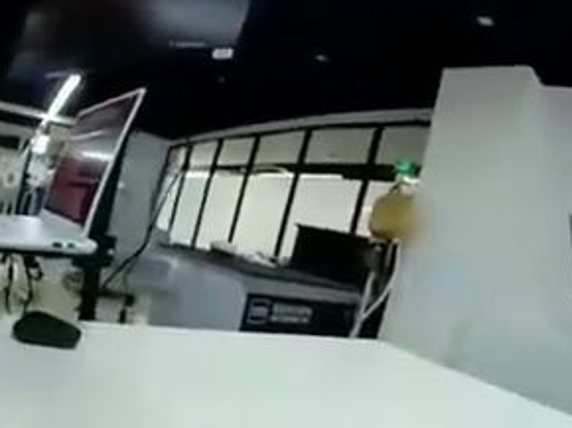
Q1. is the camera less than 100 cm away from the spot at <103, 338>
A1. Yep.

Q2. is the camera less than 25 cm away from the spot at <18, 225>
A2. Nope.

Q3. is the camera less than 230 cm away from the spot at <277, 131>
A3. Nope.

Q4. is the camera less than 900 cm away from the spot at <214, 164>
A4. Yep.

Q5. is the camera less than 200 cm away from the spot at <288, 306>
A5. Nope.

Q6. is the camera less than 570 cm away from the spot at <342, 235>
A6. Yep.

